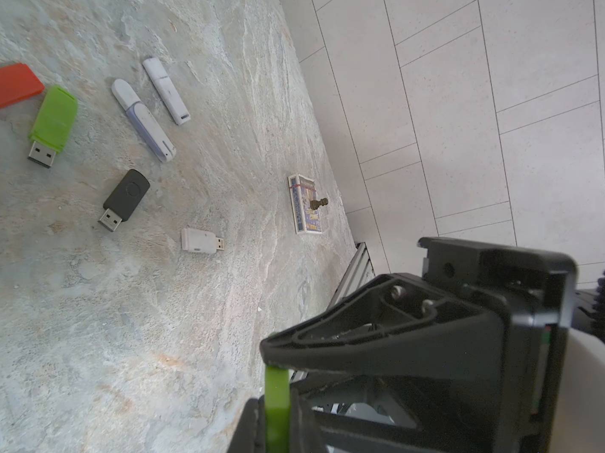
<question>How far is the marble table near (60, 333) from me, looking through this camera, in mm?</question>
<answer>Looks like 158 mm.</answer>
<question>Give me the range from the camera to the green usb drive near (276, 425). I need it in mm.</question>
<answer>Roughly 77 mm from the viewpoint.</answer>
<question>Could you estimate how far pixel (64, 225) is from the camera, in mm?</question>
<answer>It's about 173 mm away.</answer>
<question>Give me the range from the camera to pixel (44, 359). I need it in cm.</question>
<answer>About 14.9 cm.</answer>
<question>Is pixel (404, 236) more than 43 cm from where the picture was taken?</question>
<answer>yes</answer>
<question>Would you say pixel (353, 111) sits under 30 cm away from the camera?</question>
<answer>no</answer>
